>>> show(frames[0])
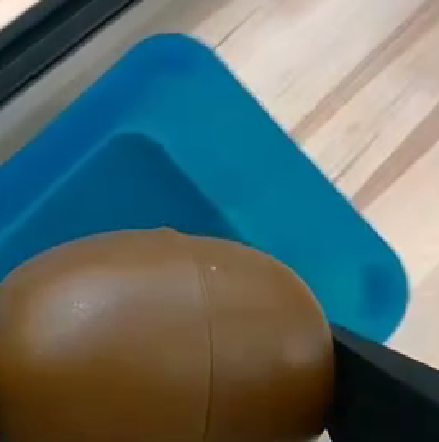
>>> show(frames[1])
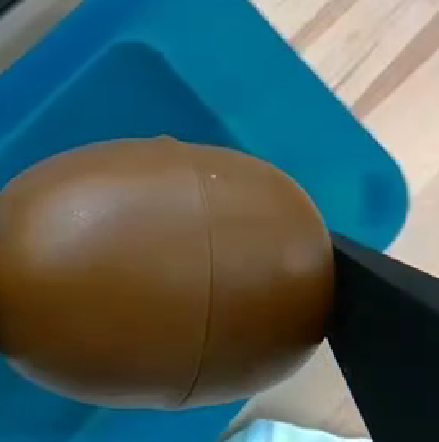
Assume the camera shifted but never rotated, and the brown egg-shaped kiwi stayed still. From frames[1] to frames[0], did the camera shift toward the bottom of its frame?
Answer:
no
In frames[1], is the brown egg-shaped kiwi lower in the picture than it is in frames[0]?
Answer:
no
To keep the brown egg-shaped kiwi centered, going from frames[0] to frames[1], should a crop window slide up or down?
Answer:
up
